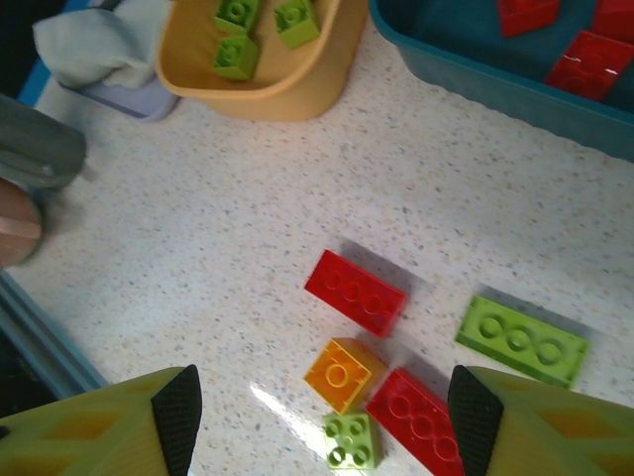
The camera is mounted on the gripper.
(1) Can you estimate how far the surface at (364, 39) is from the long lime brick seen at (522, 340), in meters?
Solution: 0.258 m
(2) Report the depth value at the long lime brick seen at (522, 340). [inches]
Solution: 8.6 in
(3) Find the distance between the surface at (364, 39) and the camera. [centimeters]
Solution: 31.9 cm
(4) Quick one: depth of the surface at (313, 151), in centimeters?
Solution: 31.6 cm
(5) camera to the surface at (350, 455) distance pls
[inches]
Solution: 9.3 in
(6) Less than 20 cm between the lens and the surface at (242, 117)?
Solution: nope
